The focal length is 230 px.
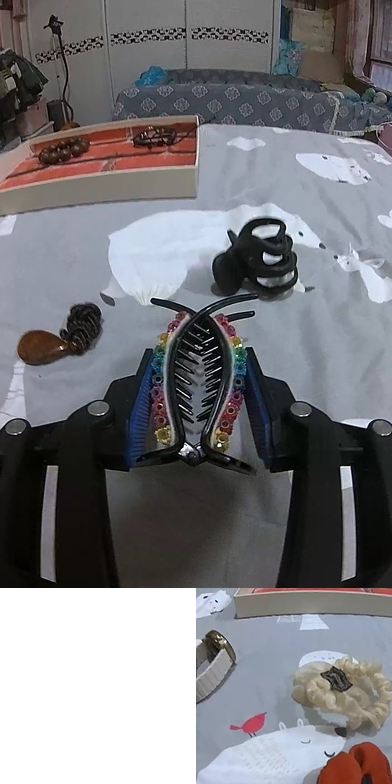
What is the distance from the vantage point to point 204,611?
1.119 ft

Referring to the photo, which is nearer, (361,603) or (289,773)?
(289,773)

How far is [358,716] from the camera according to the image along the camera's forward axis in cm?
14.9

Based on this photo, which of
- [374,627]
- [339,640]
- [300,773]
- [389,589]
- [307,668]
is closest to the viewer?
[300,773]

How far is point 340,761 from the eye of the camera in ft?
0.354

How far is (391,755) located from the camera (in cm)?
14.7

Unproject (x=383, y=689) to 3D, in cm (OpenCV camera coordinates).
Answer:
(6.7, 0.2, 16.3)

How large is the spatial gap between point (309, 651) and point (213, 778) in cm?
15.9

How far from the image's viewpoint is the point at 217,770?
0.151 meters

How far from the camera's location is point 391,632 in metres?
0.268

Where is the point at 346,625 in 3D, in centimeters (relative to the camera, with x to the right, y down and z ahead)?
(6.5, -8.0, 28.2)

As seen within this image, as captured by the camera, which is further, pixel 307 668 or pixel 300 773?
pixel 307 668

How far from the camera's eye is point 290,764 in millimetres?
150

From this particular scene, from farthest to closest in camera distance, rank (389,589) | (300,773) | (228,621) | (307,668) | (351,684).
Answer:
(389,589), (228,621), (307,668), (351,684), (300,773)

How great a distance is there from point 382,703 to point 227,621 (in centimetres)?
24.7

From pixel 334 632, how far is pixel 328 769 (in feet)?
0.645

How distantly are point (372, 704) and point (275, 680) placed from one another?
0.092 m

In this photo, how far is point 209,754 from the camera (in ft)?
0.528

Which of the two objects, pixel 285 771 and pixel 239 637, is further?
pixel 239 637

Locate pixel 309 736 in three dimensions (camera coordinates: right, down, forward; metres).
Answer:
(0.011, 0.037, 0.165)

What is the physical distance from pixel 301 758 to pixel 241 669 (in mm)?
118

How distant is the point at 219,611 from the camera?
337 millimetres

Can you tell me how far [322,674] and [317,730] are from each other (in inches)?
1.98
